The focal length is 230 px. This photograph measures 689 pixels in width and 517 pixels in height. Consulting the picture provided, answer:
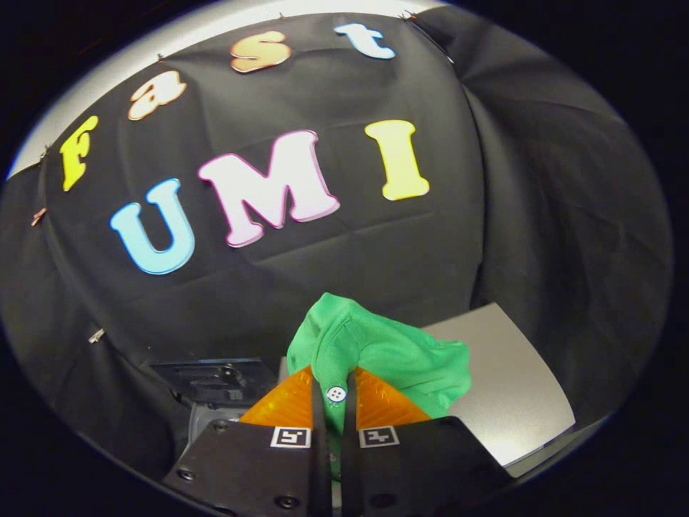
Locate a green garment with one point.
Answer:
(374,351)

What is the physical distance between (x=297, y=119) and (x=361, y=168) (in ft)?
0.874

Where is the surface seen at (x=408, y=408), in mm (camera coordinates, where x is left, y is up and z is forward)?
(-29, -74, 80)

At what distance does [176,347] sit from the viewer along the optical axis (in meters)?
0.771

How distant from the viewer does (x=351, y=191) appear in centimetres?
70.1

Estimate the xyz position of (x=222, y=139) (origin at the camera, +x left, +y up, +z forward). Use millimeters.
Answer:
(362, 416, 552)

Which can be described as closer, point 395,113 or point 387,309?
point 395,113

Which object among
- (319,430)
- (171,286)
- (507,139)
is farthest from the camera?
(171,286)

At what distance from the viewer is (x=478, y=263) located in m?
0.893

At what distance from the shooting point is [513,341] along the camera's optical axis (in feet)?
0.841

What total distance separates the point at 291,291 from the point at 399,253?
1.323ft

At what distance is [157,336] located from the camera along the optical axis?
72.9 cm

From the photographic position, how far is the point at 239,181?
618 millimetres

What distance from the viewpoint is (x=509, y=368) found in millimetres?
219

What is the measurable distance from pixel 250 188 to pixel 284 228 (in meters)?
0.180

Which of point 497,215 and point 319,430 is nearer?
point 319,430

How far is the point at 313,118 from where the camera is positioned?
58.6 cm

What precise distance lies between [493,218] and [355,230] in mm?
523

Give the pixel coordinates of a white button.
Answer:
(336,393)
